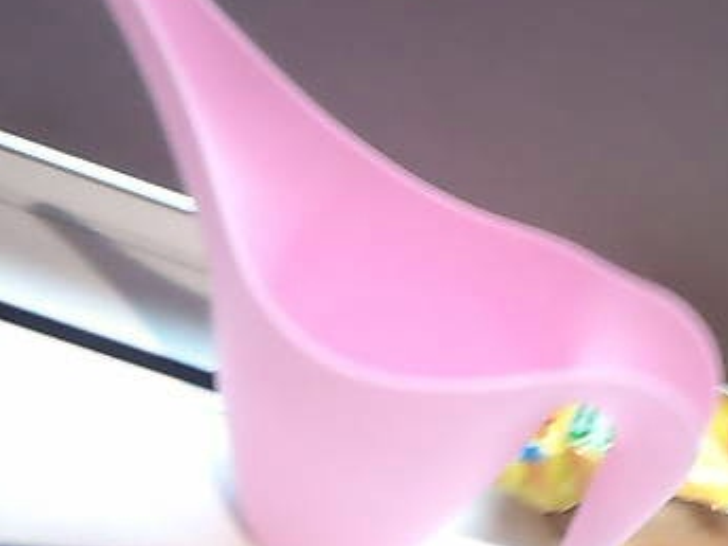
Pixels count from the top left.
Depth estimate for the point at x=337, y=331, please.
430 mm.
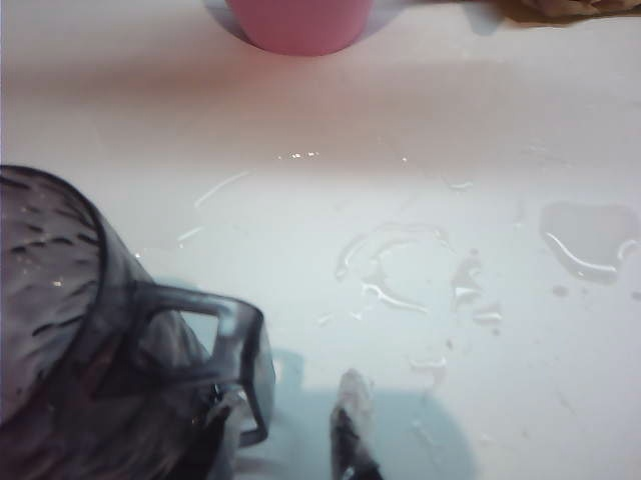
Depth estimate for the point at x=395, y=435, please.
163 mm.
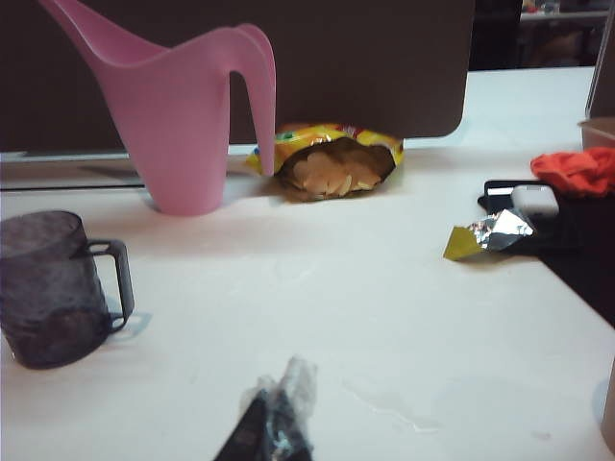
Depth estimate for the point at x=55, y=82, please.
709 mm.
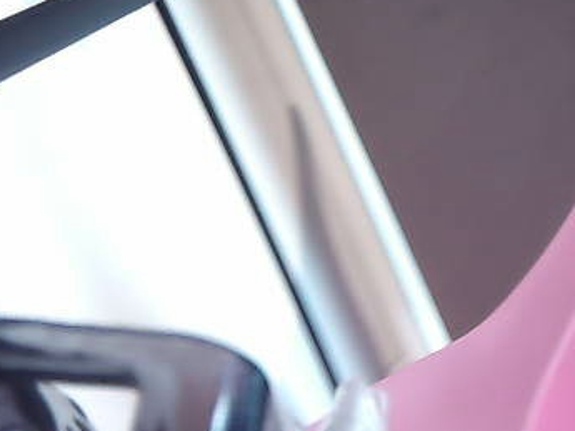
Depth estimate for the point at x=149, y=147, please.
485 mm.
